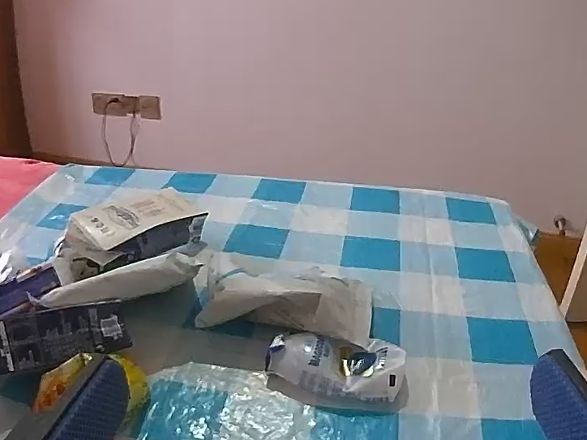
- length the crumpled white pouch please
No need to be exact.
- roughly 4in
